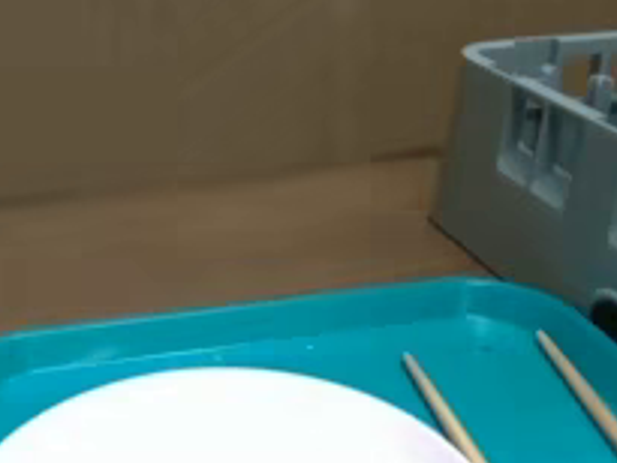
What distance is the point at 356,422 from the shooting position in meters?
0.38

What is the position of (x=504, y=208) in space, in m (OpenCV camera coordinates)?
(0.103, -0.011, 0.547)

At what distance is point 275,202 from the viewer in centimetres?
63.2

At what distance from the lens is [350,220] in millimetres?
613

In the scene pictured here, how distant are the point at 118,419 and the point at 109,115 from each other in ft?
0.91

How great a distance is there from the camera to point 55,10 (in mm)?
568

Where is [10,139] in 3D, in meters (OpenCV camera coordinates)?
(-0.183, -0.056, 0.588)

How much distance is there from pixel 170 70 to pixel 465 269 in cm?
21.6

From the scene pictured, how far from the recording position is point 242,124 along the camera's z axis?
64.6 centimetres

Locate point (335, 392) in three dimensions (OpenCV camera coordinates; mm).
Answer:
(10, 65, 393)

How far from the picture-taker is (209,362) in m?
0.45

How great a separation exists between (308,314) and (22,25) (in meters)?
0.25

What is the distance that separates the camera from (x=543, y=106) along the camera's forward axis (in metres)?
0.51

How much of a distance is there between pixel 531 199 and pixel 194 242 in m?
0.19

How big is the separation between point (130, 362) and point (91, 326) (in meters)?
0.02

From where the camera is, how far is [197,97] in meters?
0.63

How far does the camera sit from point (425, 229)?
23.82 inches
